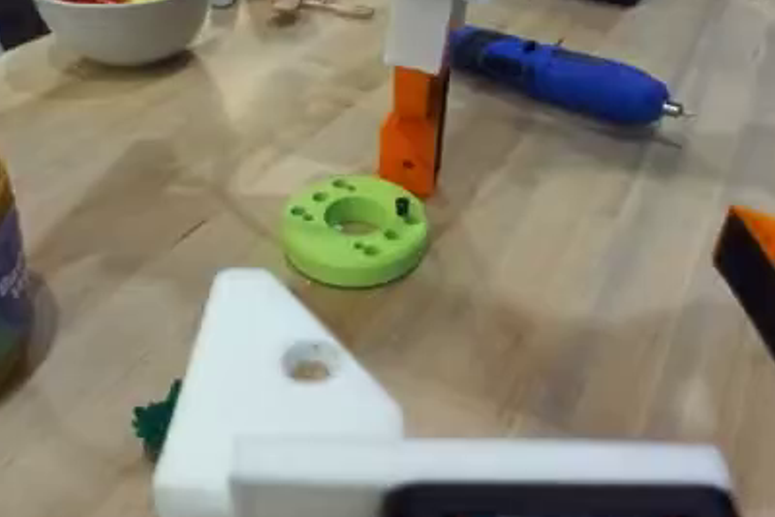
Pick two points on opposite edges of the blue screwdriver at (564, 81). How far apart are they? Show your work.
Actual size ≈ 4.4 cm
Opposite edges: (557, 106), (574, 52)
Size in pixels = sqrt((574 - 557)^2 + (106 - 52)^2) = 57 px
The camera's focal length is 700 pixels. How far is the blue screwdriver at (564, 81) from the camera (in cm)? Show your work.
Distance = focal length * actual size / size in pixels = 700 * 4.4 / 57 = 54.0 cm
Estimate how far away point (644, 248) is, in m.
0.443
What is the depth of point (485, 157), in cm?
51.8
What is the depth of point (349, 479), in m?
0.120
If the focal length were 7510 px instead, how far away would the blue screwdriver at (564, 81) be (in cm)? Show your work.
Distance = focal length * actual size / size in pixels = 7510 * 4.4 / 57 = 579.7 cm
